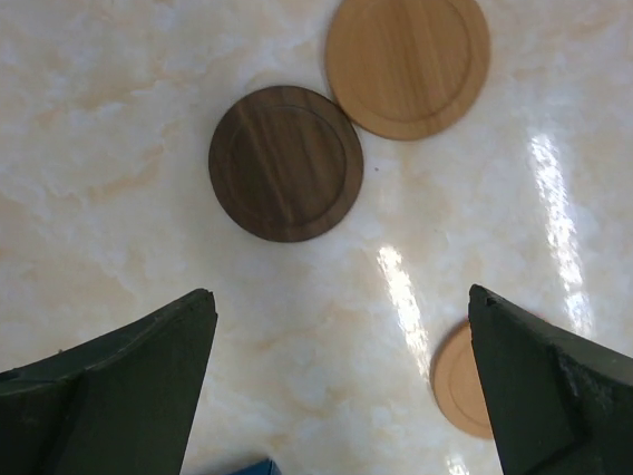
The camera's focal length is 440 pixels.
the depth at the surface at column 512, row 76? Measure in centimeters. Answer: about 24.1 cm
What's the distance to the surface at column 198, row 100 from the camera position? Measure in centimeters. Answer: about 25.7 cm
is the camera less than 10 cm away from the surface at column 57, row 23
Return a boolean. Answer: false
What's the distance between the surface at column 367, row 40 and the surface at column 512, row 76? Measure in centimeters. Answer: about 8.4 cm
How far from the camera would you say the surface at column 269, row 255 is? Measure in centimeters. Answer: about 27.3 cm
